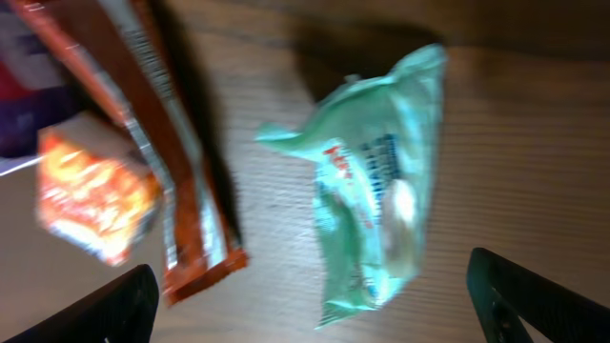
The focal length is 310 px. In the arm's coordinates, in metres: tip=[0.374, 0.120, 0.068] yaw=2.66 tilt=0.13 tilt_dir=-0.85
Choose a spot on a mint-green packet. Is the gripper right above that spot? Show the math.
Mint-green packet: pixel (381, 191)
Spot straight below the gripper: (321, 181)
Gap right in the image ≈ 0.026 m
Gap up in the image ≈ 0.018 m (measured in the arm's xy plane; from this camera angle, the point appears below the landing spot)
Image right, in the arm's axes = (cos(yaw), sin(yaw)) = (cos(2.66), sin(2.66)) = (-0.886, 0.463)
Image up, in the arm's axes = (-sin(yaw), cos(yaw)) = (-0.463, -0.886)
Move = gap right × image right + gap up × image up = 0.026 × (-0.886, 0.463) + 0.018 × (-0.463, -0.886) = (-0.031, -0.004) m
Target = tip + move = (0.374, 0.120) + (-0.031, -0.004) = (0.343, 0.116) m
Distance to move = √((-0.031)² + (-0.004)²) = 0.031 m
Lined up (within 0.02 m)? 0.031 ≥ 0.02, so no
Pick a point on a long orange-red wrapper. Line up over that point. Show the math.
Long orange-red wrapper: pixel (163, 133)
Spot straight below the gripper: (321, 181)
Gap right in the image ≈ -0.065 m
Gap up in the image ≈ 0.034 m
Image right, in the arm's axes = (cos(yaw), sin(yaw)) = (cos(2.66), sin(2.66)) = (-0.886, 0.463)
Image up, in the arm's axes = (-sin(yaw), cos(yaw)) = (-0.463, -0.886)
Move = gap right × image right + gap up × image up = -0.065 × (-0.886, 0.463) + 0.034 × (-0.463, -0.886) = (0.042, -0.060) m
Target = tip + move = (0.374, 0.120) + (0.042, -0.060) = (0.416, 0.060) m
Distance to move = √(0.042² + (-0.060)²) = 0.073 m
Lined up already (within 0.02 m)? 0.073 ≥ 0.02, so no
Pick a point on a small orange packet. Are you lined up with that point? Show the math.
Small orange packet: pixel (95, 194)
Spot straight below the gripper: (321, 181)
Gap right in the image ≈ -0.105 m
Gap up in the image ≈ 0.003 m
Image right, in the arm's axes = (cos(yaw), sin(yaw)) = (cos(2.66), sin(2.66)) = (-0.886, 0.463)
Image up, in the arm's axes = (-sin(yaw), cos(yaw)) = (-0.463, -0.886)
Move = gap right × image right + gap up × image up = -0.105 × (-0.886, 0.463) + 0.003 × (-0.463, -0.886) = (0.092, -0.051) m
Target = tip + move = (0.374, 0.120) + (0.092, -0.051) = (0.466, 0.069) m
Distance to move = √(0.092² + (-0.051)²) = 0.105 m
Lined up (within 0.02 m)? 0.105 ≥ 0.02, so no
